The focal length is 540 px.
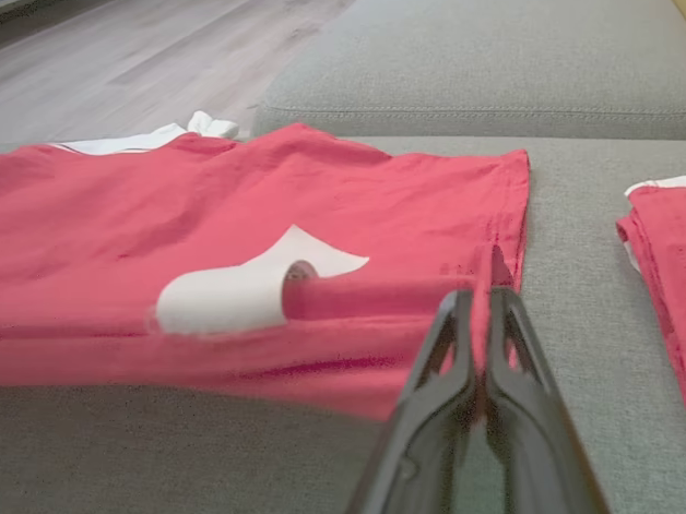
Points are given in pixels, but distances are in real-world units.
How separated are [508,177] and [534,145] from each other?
0.088m

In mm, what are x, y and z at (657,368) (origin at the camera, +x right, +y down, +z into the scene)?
(131, 47, 204)

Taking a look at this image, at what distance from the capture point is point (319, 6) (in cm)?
233.6

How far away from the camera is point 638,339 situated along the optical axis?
0.712 ft

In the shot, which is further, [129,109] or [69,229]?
[129,109]

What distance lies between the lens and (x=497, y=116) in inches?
21.03

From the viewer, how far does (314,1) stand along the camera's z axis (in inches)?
94.81

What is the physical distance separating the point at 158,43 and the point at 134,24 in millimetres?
355

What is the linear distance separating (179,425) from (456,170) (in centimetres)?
21.0

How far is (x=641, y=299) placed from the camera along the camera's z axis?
0.234m

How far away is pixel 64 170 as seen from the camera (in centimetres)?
41.1

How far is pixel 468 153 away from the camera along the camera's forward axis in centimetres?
39.2

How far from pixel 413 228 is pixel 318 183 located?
0.284 feet

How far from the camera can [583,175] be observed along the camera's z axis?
0.338 meters

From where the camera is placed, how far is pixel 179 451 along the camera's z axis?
226 mm

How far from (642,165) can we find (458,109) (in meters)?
0.242

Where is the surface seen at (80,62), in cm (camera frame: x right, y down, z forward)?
(-88.6, -67.2, 210.7)

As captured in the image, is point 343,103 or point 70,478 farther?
point 343,103

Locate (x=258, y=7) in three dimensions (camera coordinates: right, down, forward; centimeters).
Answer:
(-34.8, -106.7, 244.3)

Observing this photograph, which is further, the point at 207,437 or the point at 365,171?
the point at 365,171

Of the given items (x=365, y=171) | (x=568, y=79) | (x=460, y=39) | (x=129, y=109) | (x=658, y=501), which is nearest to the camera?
(x=658, y=501)

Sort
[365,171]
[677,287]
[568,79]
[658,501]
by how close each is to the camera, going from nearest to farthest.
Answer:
[658,501], [677,287], [365,171], [568,79]

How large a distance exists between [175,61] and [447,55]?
1.552 metres
